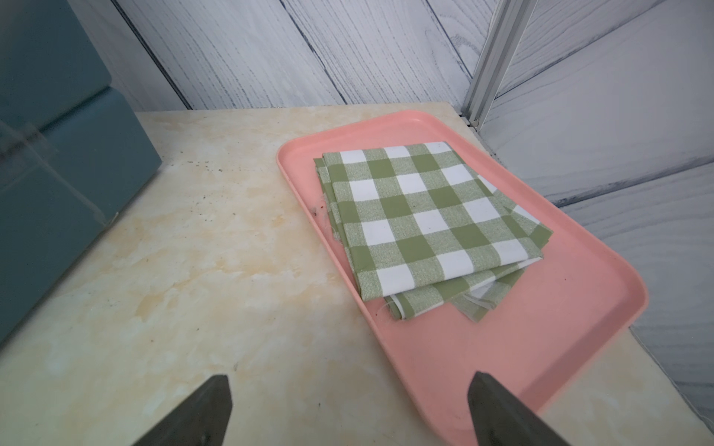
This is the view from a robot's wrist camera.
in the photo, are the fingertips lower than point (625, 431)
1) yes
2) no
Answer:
2)
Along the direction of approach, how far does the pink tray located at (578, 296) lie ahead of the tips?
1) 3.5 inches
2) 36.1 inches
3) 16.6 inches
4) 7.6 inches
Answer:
1)
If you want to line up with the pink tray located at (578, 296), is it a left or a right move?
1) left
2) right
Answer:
2)
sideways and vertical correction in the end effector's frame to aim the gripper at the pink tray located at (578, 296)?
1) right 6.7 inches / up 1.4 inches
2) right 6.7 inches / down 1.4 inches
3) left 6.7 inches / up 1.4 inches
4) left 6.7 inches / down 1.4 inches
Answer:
2)
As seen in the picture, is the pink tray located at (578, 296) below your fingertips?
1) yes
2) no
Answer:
2)
